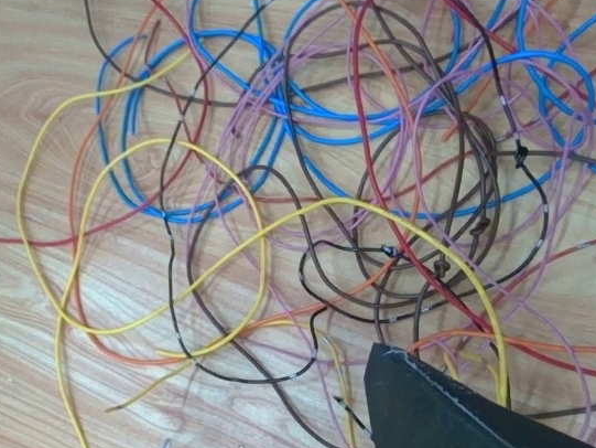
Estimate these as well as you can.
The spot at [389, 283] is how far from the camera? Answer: 0.292m
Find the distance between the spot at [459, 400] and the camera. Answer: 0.110m
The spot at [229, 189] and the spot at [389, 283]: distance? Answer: 0.085m
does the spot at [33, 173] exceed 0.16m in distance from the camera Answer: Yes
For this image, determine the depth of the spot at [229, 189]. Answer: 0.326m
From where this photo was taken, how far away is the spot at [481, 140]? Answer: 0.300m
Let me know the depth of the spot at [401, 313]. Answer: 0.288m
